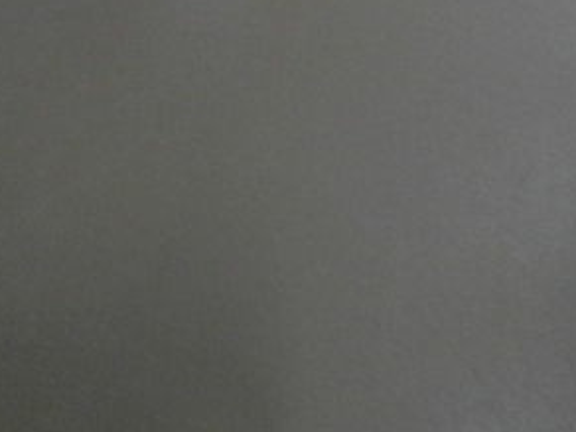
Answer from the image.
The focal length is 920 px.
What is the depth value of point 109,34?
=> 281 millimetres.
Could you tell me how far apart point 109,34 and point 391,156 really are?
=> 95 millimetres.
Need the closer of point 170,409 and point 391,156 to the camera.
=> Point 170,409.
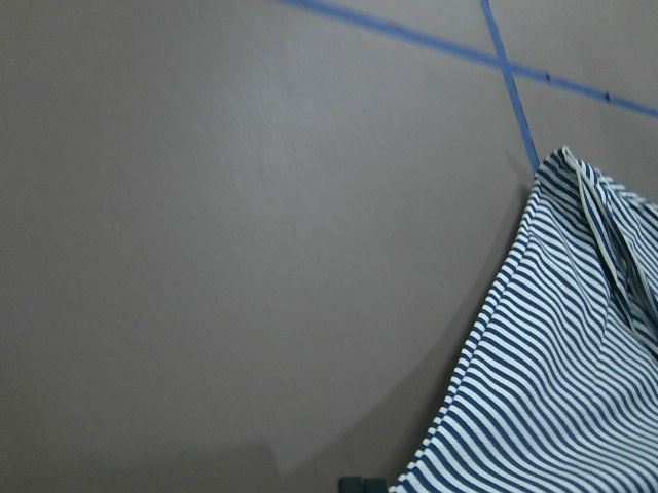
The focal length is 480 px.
What is the depth value of point 276,283?
=> 203 millimetres.
Could you tell me how far apart point 416,220 and point 514,330 really are?
=> 78 millimetres.
Need the closer of point 105,218 and point 514,330 to the camera.
=> Point 105,218.
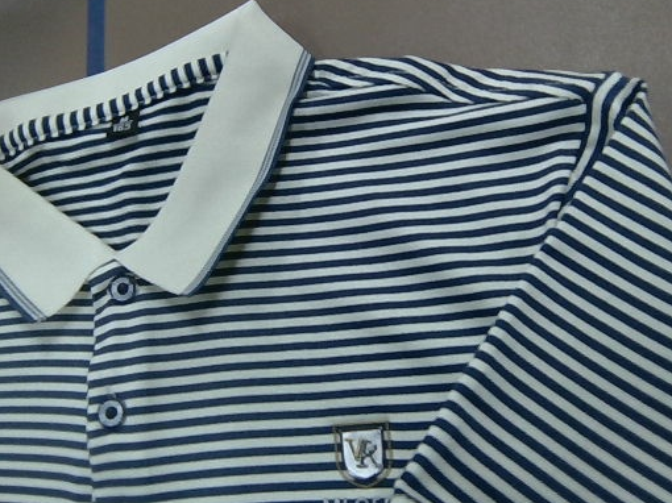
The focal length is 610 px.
What is the depth value of point 394,109?
=> 243 millimetres.
Could you tell me how far apart point 327,21 and point 511,354 really are?
=> 166 millimetres.
Need the closer of point 511,354 and point 120,54 to the camera.
=> Point 511,354.
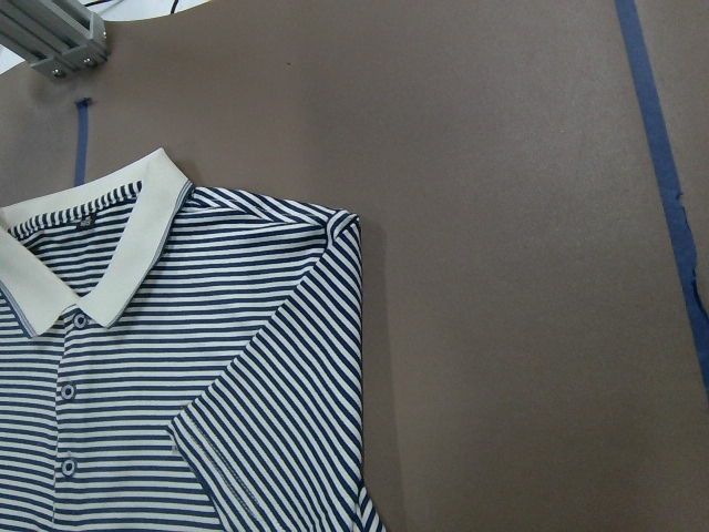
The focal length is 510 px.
What is the depth value of point 579,52?
=> 301 millimetres.
Could you tell me how far apart point 579,52 and point 511,348 really are?
=> 178 millimetres.
Need the closer of point 384,62 and point 429,476 to the camera.
=> Point 429,476.
